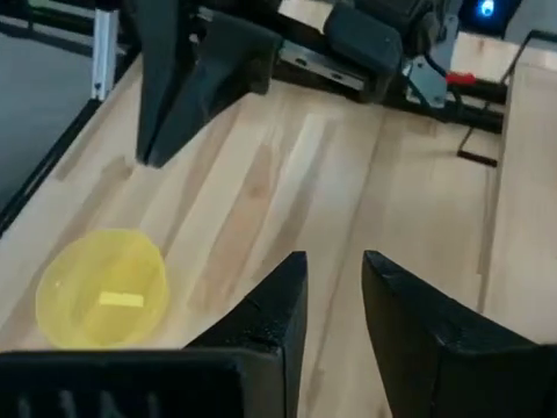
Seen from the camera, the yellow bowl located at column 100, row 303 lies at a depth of 16 inches.
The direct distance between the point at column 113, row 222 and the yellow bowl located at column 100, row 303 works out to 4 inches.
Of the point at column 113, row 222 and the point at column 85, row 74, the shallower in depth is the point at column 113, row 222.
